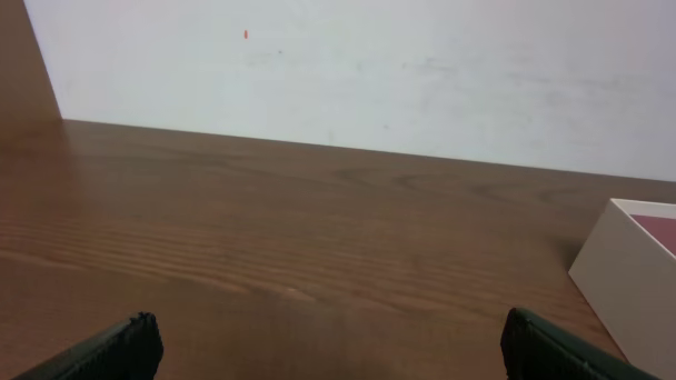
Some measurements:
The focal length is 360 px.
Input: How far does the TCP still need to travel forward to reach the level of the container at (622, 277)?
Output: 16.5 cm in the pointing direction.
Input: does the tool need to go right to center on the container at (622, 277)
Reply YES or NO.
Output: YES
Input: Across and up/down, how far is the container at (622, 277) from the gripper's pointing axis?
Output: Go 24.5 cm right and 11.2 cm down.
